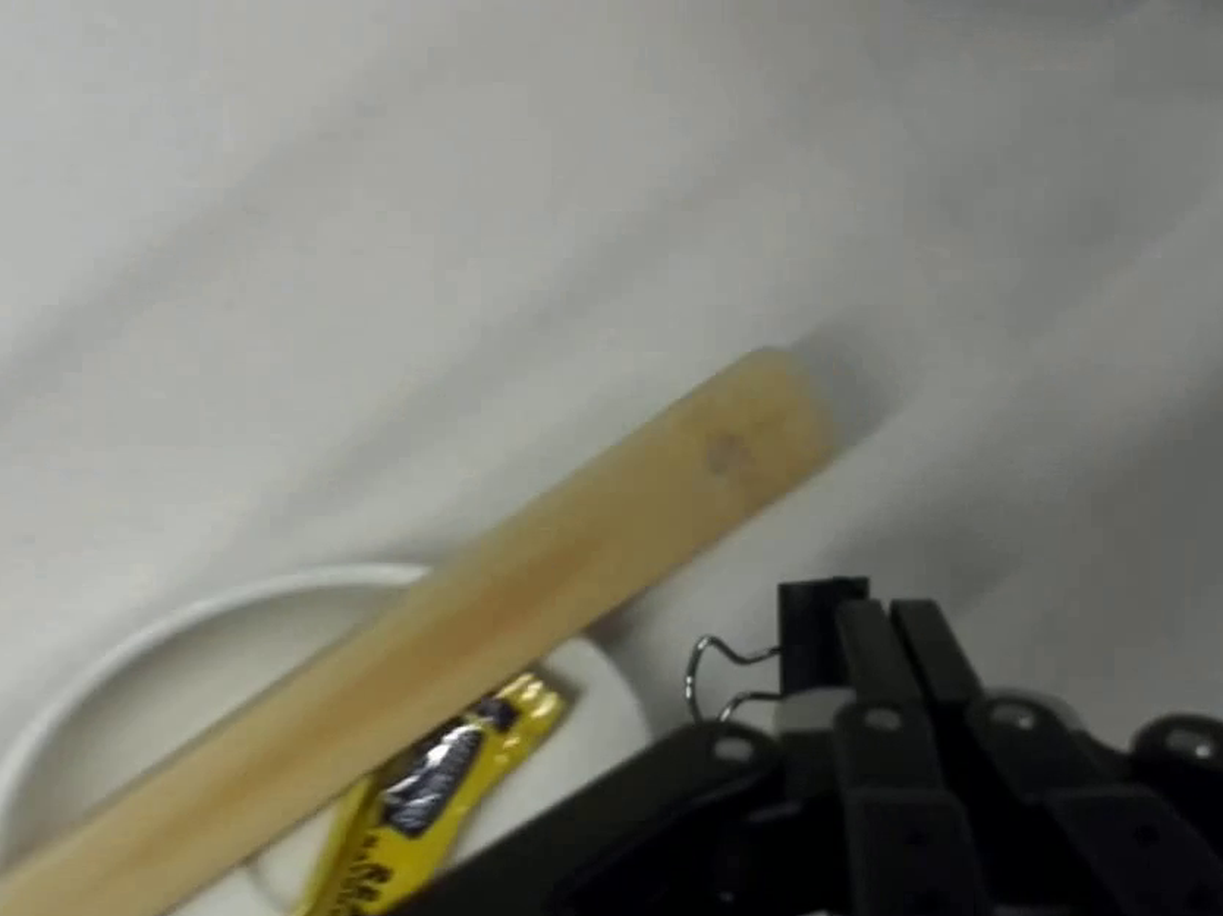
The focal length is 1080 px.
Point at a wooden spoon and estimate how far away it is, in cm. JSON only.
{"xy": [489, 601], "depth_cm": 17.8}
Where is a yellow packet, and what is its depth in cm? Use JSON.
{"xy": [398, 834], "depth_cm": 19.8}
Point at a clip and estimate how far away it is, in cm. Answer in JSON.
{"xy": [814, 629], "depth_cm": 18.8}
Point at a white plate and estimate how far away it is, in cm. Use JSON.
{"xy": [195, 644], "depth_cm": 18.3}
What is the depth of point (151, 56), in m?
0.163
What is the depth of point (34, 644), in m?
0.181
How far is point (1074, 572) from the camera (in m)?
0.266
